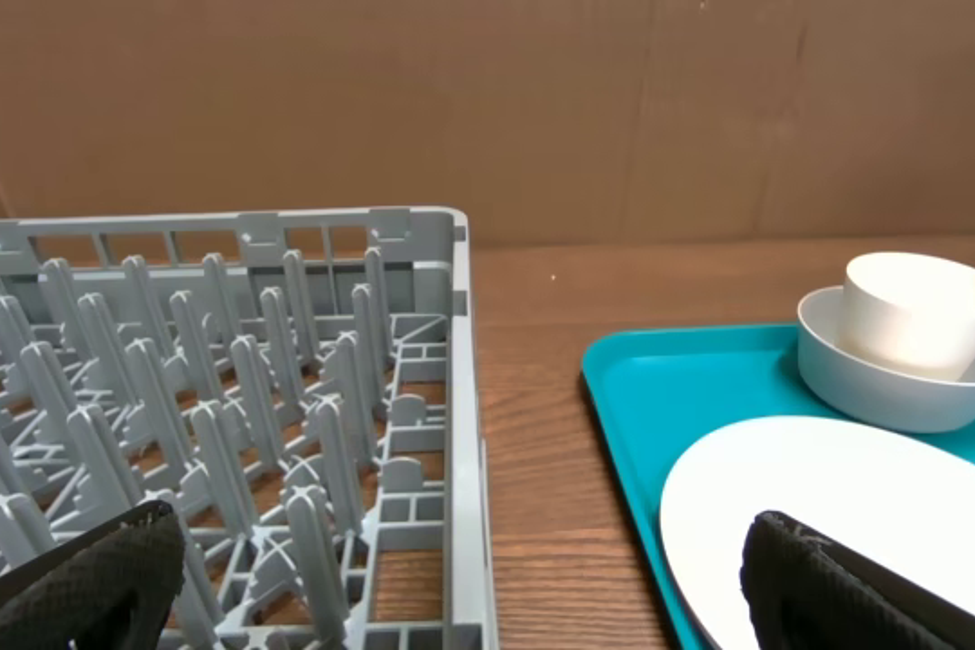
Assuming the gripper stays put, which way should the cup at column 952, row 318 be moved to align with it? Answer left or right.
left

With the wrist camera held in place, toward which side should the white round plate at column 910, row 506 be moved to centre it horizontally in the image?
left

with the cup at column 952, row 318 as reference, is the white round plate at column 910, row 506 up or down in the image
down

